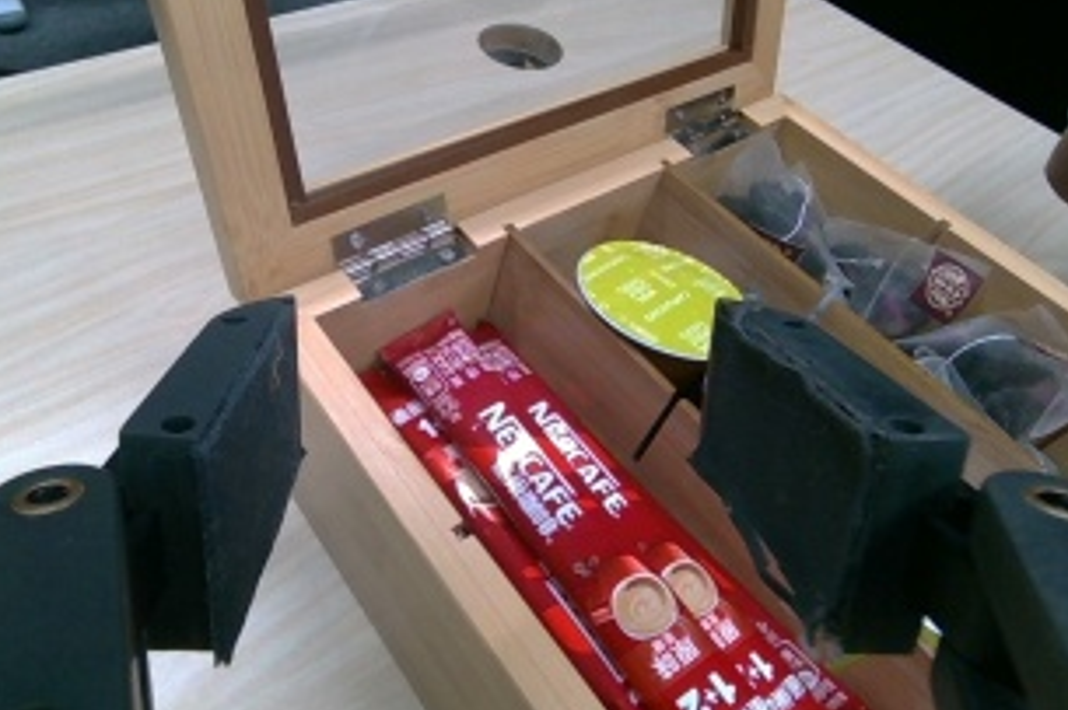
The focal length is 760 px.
What's the minimum gripper opening that fits around the small metal hinge located at (407, 243)?
-> 1.8 centimetres
Give me the range from the camera to the wooden tea box.
(A) 9.0 centimetres
(B) 23.4 centimetres
(C) 14.5 centimetres
-> B
Where along the depth axis is the small metal hinge located at (407, 243), counting from the camera?
(A) 32.2 centimetres
(B) 21.9 centimetres
(C) 14.9 centimetres
-> B
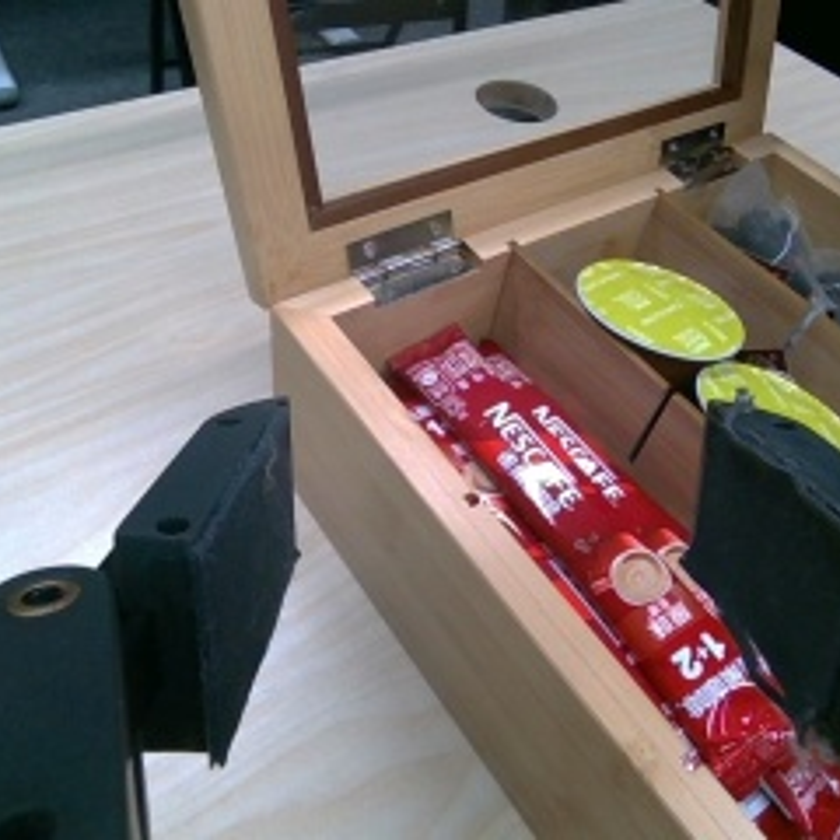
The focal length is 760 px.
What's the minimum gripper opening that fits around the hinge located at (411, 257)?
(A) 0.9 centimetres
(B) 1.9 centimetres
(C) 8.8 centimetres
(D) 4.1 centimetres
-> B
Give me the range from the camera to the hinge located at (411, 257).
(A) 23.0 centimetres
(B) 7.2 centimetres
(C) 15.7 centimetres
(D) 10.6 centimetres
-> A
Where along the depth axis is the wooden tea box, counting from the camera?
(A) 13.0 centimetres
(B) 22.4 centimetres
(C) 38.6 centimetres
-> B
